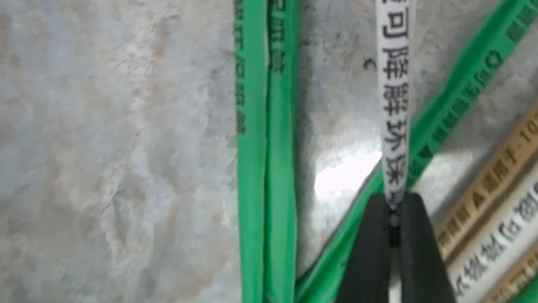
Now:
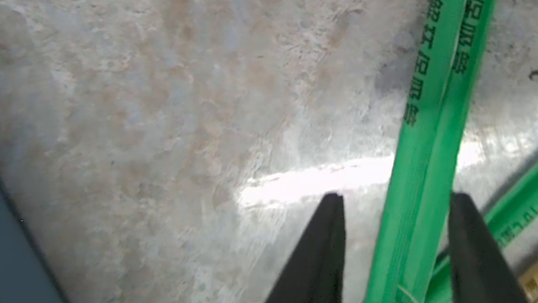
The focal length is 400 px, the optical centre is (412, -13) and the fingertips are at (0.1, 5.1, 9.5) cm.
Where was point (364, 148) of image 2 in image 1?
[213, 161]
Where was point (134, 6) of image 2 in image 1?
out of view
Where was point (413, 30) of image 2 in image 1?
[234, 30]
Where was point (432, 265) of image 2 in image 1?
[291, 278]
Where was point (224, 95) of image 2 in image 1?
[66, 122]
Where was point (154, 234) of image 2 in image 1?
[33, 270]
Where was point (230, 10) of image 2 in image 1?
[49, 32]
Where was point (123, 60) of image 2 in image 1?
out of view
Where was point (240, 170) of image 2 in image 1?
[99, 197]
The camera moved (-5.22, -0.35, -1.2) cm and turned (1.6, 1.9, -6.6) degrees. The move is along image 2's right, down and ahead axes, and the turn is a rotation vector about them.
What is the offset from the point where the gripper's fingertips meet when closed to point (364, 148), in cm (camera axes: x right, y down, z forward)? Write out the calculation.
Same point in image 1: (213, 161)
Lens distortion: small
Corrected for the turn = (213, 161) rotated by (-1.6, -1.9, 6.6) degrees = (174, 152)
Disparity in x = 174 - 364 = -190 px
Pixels from centre = 174 - 412 = -238 px
Depth = (focal length * move right - pixels from centre * move ahead) / disparity = (400 * (-5.22) - (-238) * (-1.2)) / (-190) = (-2088 - 285.6) / (-190) = -2373.6 / (-190) = 12.5 cm
Right of the camera ~ -1.5 cm
Down from the camera ~ 4.7 cm
From the fingertips = (right, down, depth) - fingertips = (-1.5, 4.7, 12.5) - (0.1, 5.1, 9.5) = (-1.6, -0.4, 3.0) cm
Is that point where the fingertips would close? no
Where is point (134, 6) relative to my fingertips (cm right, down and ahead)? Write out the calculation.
Same point in image 1: out of view, so can't triangulate
Estimated depth ~ 12.6 cm
Right of the camera = (x - centre x) * depth / focal length = (134 - 412) * 12.6 / 400 = -8.8 cm
Down from the camera = (y - centre y) * depth / focal length = (6 - (-13)) * 12.6 / 400 = 0.6 cm
From the fingertips = (right, down, depth) - fingertips = (-8.8, 0.6, 12.6) - (0.1, 5.1, 9.5) = (-8.9, -4.5, 3.1) cm
Is that point where the fingertips would close? no
